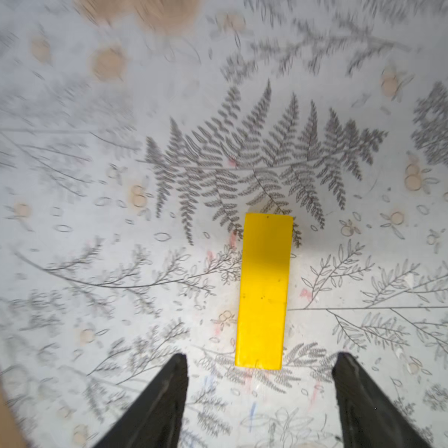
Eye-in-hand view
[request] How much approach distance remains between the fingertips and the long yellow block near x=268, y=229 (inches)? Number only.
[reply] 2.8
